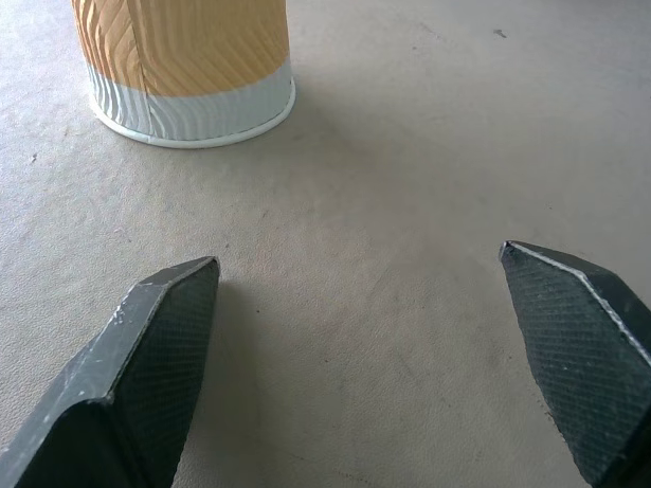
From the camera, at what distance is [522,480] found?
0.271ft

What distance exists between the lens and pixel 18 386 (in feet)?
0.28

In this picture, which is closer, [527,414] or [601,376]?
[601,376]

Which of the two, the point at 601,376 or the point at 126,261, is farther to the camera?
the point at 126,261

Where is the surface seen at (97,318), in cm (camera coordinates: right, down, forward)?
(-5.2, 1.7, 9.6)

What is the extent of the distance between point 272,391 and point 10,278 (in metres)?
0.07

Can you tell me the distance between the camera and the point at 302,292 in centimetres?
10.6

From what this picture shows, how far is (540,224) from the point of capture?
0.13 meters

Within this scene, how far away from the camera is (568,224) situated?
127mm

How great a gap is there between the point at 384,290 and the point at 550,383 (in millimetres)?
43

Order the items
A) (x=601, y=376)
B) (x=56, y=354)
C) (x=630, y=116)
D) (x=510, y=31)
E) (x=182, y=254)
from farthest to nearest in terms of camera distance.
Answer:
(x=510, y=31)
(x=630, y=116)
(x=182, y=254)
(x=56, y=354)
(x=601, y=376)

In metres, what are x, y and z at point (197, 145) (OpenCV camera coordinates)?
(-0.042, -0.032, 0.136)

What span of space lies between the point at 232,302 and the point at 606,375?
0.08 m

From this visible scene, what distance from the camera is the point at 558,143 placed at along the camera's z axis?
6.10 inches

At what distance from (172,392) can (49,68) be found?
0.485 ft

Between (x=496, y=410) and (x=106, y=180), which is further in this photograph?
(x=106, y=180)

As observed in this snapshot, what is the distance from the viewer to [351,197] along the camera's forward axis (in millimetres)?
128

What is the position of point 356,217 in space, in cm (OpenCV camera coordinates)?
(0.9, -0.8, 12.3)

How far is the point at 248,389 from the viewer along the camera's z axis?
0.09m

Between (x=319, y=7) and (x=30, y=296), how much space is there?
0.18 m

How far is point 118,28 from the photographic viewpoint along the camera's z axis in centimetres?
11.2

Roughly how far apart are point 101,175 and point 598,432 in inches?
5.36

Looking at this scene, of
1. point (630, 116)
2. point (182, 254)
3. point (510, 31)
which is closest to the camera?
point (182, 254)
